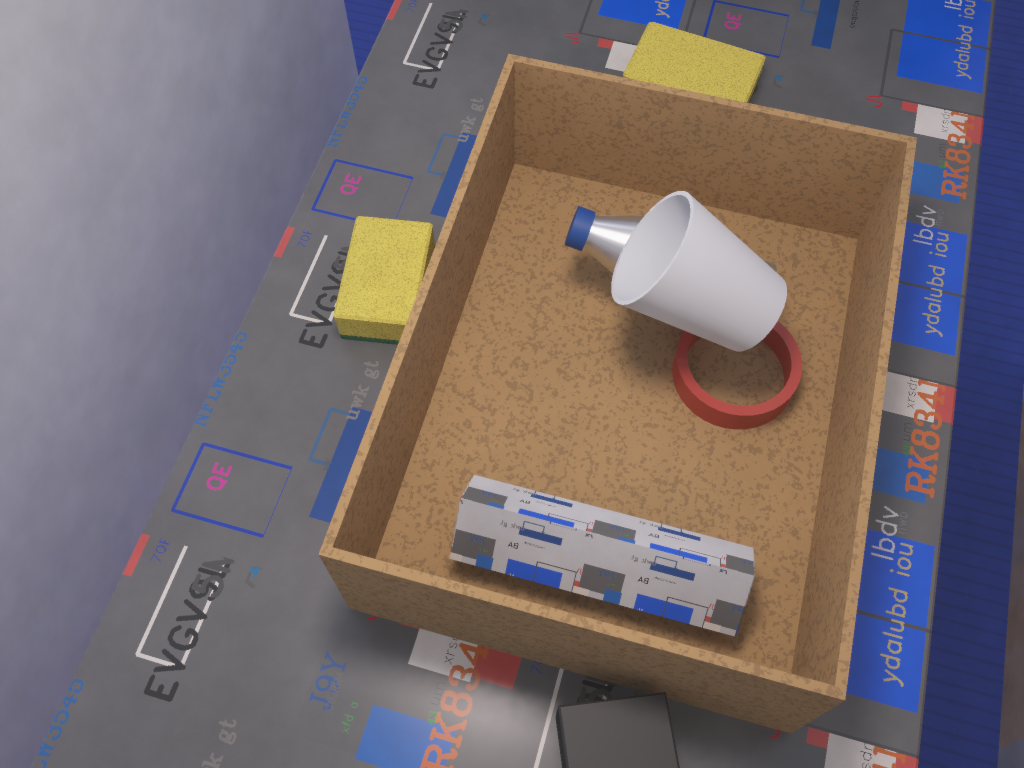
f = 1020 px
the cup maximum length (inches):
5
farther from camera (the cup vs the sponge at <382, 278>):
sponge
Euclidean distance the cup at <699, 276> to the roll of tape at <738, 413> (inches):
5
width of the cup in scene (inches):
3
